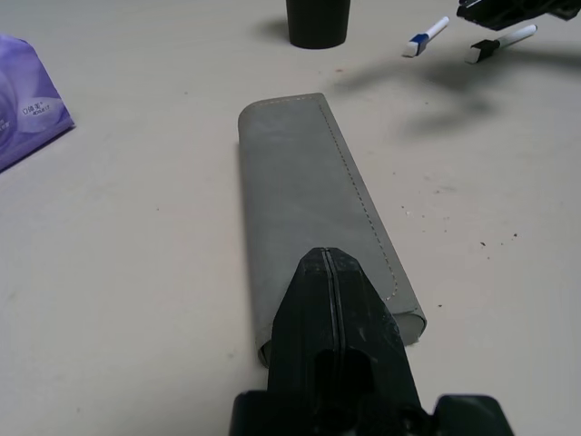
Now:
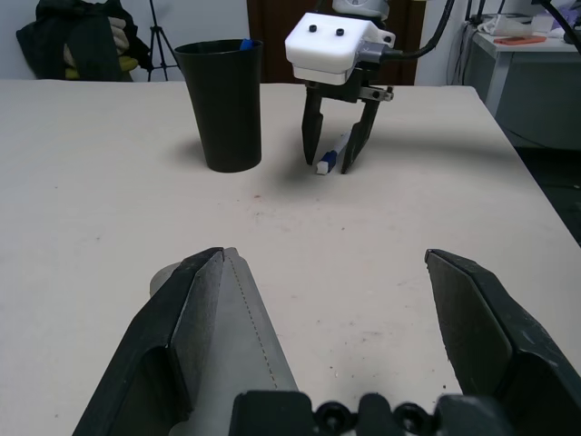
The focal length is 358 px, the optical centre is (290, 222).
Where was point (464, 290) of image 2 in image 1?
on the gripper
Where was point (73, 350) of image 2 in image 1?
[172, 171]
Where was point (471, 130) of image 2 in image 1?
out of view
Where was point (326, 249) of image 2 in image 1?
[407, 119]
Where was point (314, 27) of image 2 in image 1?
out of view
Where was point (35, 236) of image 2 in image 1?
[134, 88]
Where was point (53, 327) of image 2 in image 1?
[154, 154]
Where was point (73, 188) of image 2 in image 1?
[164, 53]
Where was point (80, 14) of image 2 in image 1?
out of view
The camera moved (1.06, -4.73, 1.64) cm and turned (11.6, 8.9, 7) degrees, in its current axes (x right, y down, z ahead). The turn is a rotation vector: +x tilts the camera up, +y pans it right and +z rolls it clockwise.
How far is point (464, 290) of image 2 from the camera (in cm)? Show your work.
Match in image 1: it moves with the camera, so can't triangulate
Depth ≈ 9.4 cm
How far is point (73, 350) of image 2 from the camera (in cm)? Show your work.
Match in image 1: (172, 171)
Lens distortion: small
Corrected for the turn = (172, 171) rotated by (-11.6, -8.9, -7) degrees = (106, 262)
Parallax in y = 262 − 350 = -88 px
Pixels from centre = 262 − 222 = 40 px
Depth = (focal length × move down − pixels from centre × move ahead) / parallax = (358 × (-4.73) − 40 × 1.64) / (-88) = (-1693.34 − 65.6) / (-88) = -1758.94 / (-88) = 20.0 cm
